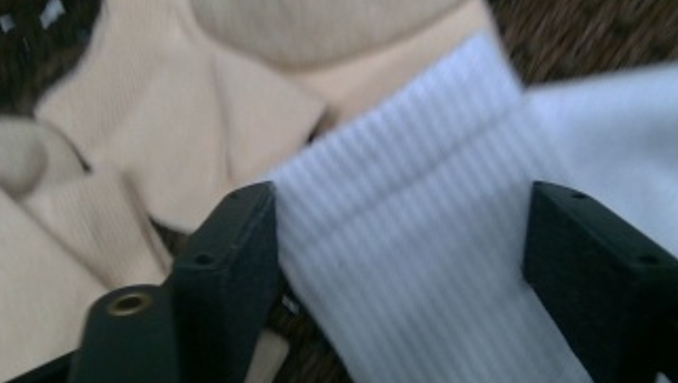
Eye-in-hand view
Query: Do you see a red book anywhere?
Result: No.
Query: Point to a white sock.
Result: 455,285
Query: distance camera point 676,78
Reply in plain English.
Result: Point 676,78 sits 9.2 centimetres from the camera.
Query: Distance of the tan socks at 169,127 from the lens? Reply in plain English.
Result: The tan socks at 169,127 sit 12.5 centimetres from the camera.
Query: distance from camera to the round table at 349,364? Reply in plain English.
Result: The camera can't see the round table from here.
